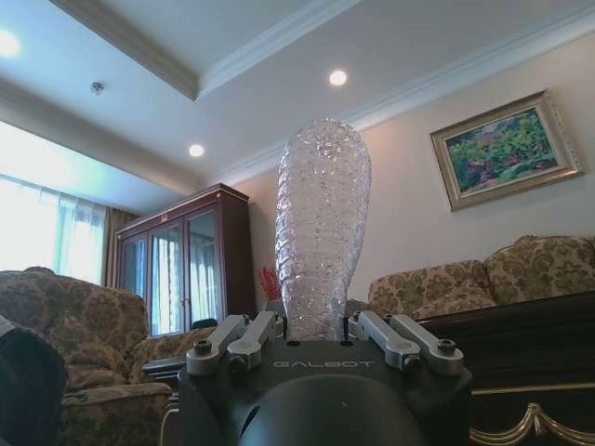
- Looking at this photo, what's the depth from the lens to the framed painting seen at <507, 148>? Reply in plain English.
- Around 2.51 metres.
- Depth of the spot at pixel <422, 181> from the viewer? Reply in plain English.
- I'd estimate 2.78 metres.
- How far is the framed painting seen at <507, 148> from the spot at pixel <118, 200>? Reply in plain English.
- The distance is about 3.67 metres.
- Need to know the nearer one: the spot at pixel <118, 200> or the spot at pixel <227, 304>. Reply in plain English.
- The spot at pixel <227, 304>, it seems.
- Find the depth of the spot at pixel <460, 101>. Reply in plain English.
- Depth: 2.78 metres.
